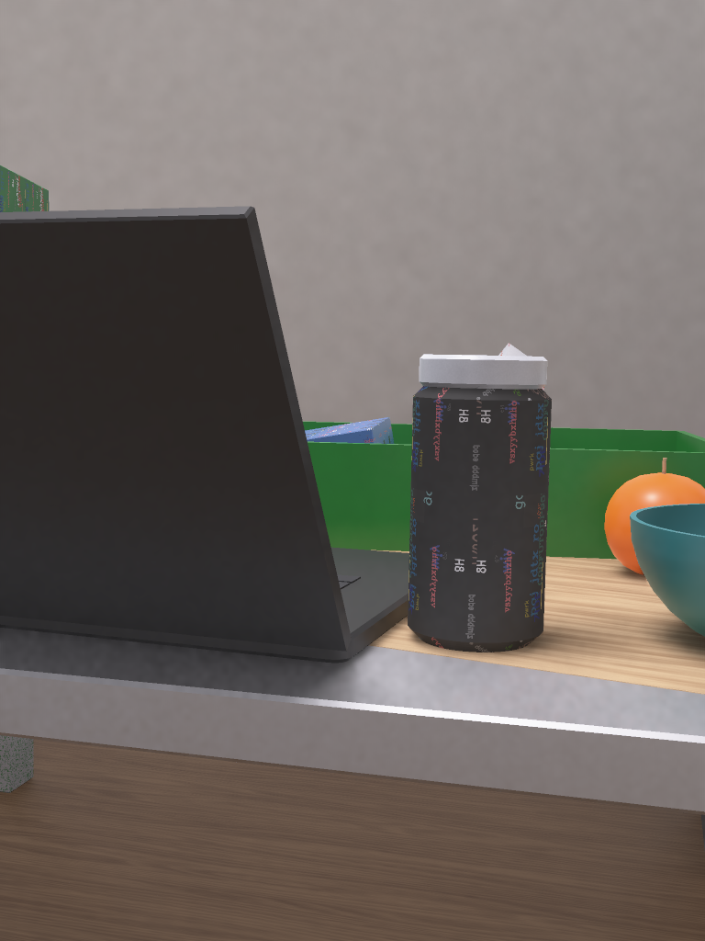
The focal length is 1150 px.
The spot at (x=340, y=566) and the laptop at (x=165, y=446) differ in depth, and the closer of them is the laptop at (x=165, y=446).
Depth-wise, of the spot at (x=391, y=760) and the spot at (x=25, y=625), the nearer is the spot at (x=391, y=760).
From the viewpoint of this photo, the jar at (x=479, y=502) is 52.2 cm away.
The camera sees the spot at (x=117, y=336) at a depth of 42.9 cm.
